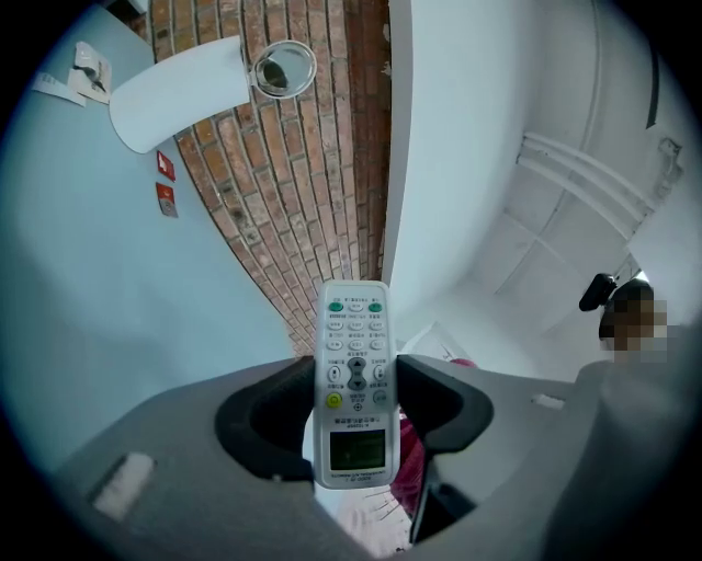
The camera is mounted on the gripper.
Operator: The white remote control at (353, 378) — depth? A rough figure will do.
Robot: 8 centimeters from the camera.
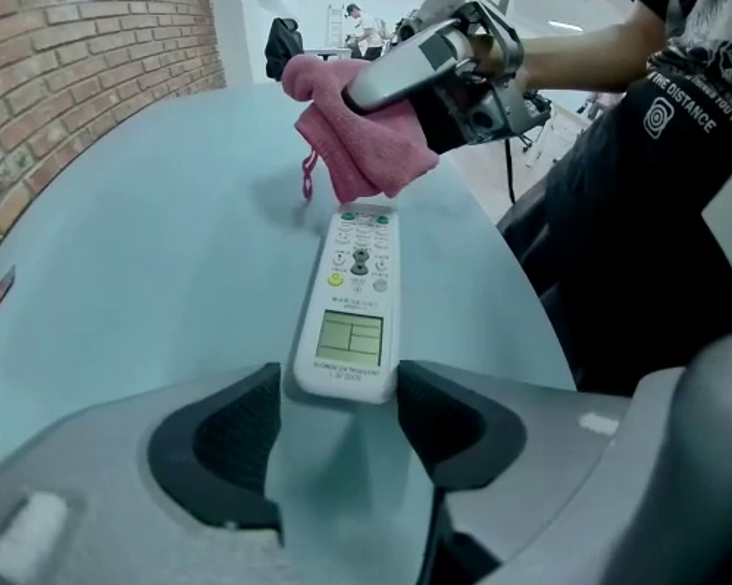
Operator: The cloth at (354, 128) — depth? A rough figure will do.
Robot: 10 centimeters from the camera.
